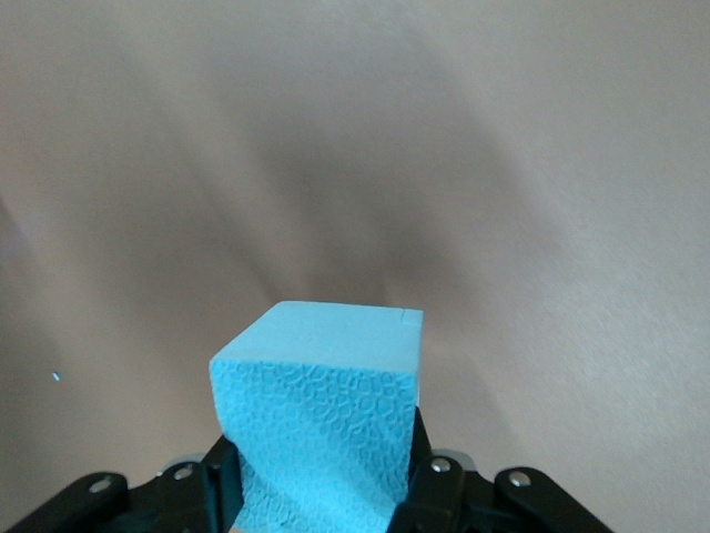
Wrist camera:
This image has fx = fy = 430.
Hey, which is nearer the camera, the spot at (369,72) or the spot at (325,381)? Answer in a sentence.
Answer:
That's the spot at (325,381).
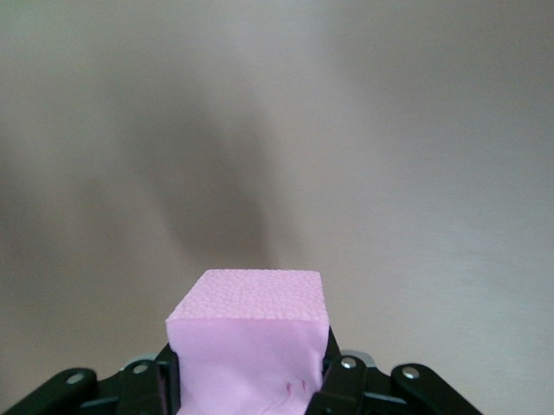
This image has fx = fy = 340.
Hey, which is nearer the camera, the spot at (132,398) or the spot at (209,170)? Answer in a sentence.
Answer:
That's the spot at (132,398).
